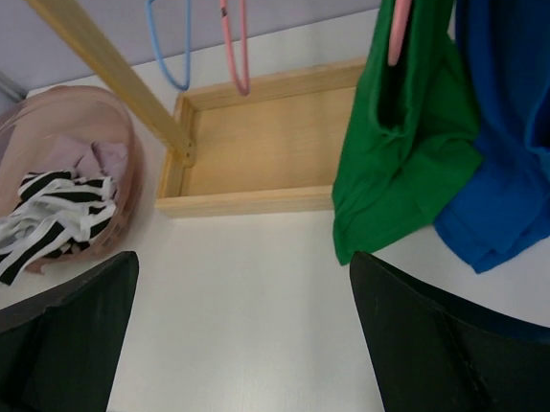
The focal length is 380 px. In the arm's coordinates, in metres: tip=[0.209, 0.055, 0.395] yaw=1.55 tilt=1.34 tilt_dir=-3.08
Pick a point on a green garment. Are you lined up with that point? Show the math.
Green garment: pixel (410, 155)
Spot straight below the gripper: (352, 351)
Offset right in the picture ≈ 0.108 m
Offset up in the picture ≈ 0.223 m
Picture right, in the arm's axes = (cos(yaw), sin(yaw)) = (cos(1.55), sin(1.55)) = (0.021, 1.000)
Picture up, in the arm's axes = (-sin(yaw), cos(yaw)) = (-1.000, 0.021)
Move = offset right · picture right + offset up · picture up = 0.108 · (0.021, 1.000) + 0.223 · (-1.000, 0.021) = (-0.221, 0.113) m
Target = tip + move = (0.209, 0.055) + (-0.221, 0.113) = (-0.012, 0.168) m
Length of the move = √((-0.221)² + 0.113²) = 0.248 m
Lined up (within 0.02 m)? 0.248 ≥ 0.02, so no
